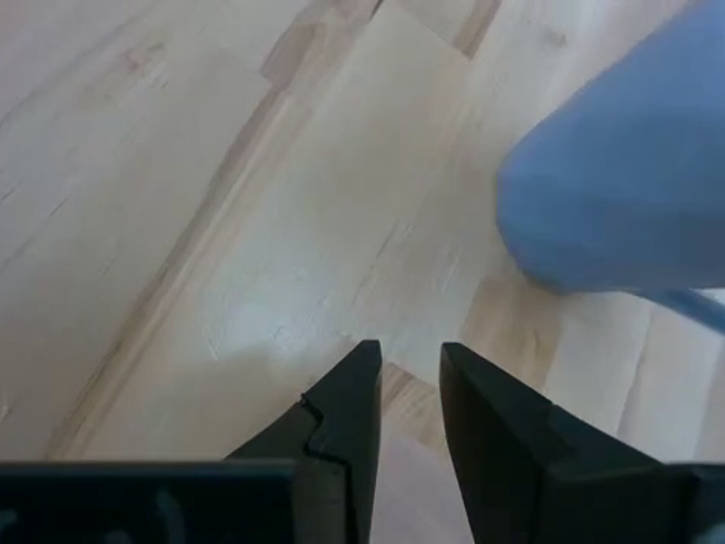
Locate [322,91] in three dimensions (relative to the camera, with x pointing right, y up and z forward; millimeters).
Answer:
(-14, 65, 177)

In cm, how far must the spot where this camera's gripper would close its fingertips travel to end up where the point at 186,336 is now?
7.5

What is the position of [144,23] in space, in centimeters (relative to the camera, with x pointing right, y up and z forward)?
(-7.0, 8.0, 15.7)

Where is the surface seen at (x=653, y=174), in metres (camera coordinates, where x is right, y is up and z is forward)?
(0.076, 0.025, 0.126)

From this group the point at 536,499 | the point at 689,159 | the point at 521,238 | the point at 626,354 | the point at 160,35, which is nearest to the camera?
the point at 536,499

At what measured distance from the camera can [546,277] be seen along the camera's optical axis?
7.60 inches

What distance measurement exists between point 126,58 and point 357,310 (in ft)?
0.358

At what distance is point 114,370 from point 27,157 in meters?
0.065

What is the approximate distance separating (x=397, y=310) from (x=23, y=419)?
0.116 metres

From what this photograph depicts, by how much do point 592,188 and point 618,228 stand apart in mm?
14

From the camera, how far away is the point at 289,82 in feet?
0.567

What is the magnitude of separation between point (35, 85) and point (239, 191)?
64 mm

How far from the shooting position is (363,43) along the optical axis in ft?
0.614

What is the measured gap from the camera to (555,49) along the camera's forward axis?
22.6 cm

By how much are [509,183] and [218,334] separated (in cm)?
12.0

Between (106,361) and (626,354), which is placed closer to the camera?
(106,361)

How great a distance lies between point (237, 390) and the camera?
0.496ft

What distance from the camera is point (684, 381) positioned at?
0.749ft

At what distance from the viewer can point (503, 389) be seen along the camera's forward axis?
80mm

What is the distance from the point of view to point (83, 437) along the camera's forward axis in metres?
0.134

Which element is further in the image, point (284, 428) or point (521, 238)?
point (521, 238)

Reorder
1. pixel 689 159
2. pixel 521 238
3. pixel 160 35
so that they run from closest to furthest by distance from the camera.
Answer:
pixel 689 159 < pixel 160 35 < pixel 521 238

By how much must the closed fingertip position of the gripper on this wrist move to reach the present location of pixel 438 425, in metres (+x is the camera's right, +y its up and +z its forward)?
(0.016, -0.035, 0.066)

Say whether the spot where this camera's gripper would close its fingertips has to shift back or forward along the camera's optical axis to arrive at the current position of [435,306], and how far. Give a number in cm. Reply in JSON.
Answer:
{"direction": "forward", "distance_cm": 7.3}

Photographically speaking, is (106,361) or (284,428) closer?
(284,428)

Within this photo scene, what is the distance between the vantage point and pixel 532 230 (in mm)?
178

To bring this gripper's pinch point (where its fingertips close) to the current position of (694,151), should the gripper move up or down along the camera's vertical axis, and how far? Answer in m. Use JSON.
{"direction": "up", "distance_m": 0.049}
